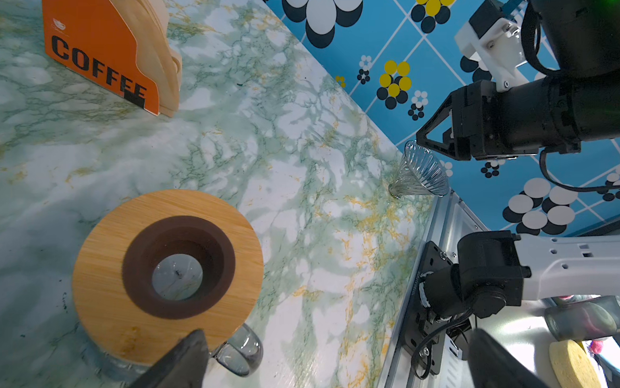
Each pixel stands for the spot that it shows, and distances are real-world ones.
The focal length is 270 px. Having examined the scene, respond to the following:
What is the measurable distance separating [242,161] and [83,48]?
0.609 ft

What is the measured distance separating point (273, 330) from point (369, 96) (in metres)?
0.53

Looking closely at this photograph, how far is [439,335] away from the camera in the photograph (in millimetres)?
373

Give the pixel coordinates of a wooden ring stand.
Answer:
(168, 274)

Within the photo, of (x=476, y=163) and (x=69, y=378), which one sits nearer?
(x=69, y=378)

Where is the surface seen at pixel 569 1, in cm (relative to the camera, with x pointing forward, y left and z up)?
(14.2, -15.6, 10.8)

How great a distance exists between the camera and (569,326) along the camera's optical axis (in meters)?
0.53

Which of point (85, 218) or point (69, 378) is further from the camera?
point (85, 218)

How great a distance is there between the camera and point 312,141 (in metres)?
0.46

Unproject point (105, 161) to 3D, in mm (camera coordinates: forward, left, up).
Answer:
(285, 200, 30)

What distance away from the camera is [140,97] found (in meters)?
0.32

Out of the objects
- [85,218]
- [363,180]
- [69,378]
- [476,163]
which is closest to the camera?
[69,378]

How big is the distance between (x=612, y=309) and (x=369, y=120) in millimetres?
606

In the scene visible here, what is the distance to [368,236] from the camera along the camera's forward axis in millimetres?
417

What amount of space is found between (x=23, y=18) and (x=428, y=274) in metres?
0.58

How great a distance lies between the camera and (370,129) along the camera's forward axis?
578 millimetres

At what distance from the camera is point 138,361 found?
0.14 m

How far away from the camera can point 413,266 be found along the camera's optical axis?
0.44 meters
